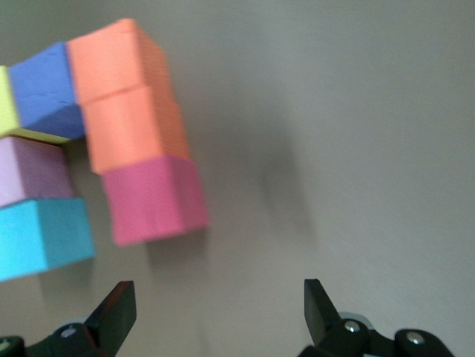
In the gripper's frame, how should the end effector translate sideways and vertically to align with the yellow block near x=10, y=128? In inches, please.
left: 7.6, then up: 3.7

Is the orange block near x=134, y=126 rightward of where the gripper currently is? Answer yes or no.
no

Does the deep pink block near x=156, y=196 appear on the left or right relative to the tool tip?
left

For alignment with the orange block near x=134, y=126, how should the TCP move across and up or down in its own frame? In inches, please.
left: 2.8, then up: 3.7

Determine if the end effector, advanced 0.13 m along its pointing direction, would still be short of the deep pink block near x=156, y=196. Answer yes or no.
no

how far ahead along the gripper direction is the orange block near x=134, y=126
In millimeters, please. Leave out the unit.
75

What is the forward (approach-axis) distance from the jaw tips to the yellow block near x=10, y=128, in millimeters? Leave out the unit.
104

